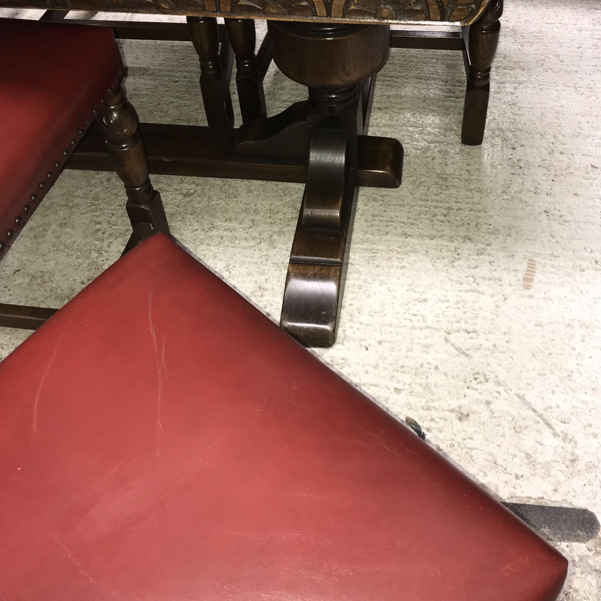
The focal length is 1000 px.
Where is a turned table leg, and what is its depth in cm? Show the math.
Position in the image: (326, 165)
Edges: (314, 344), (334, 27)
Apparent size = sqrt((334 - 314)^2 + (344 - 27)^2) = 318 px
True size: about 56.0 cm
Distance = focal length * true size / apparent size = 1000 * 56.0 / 318 = 176.1 cm
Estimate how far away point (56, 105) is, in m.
1.429
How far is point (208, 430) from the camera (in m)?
1.061
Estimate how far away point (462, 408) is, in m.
1.656
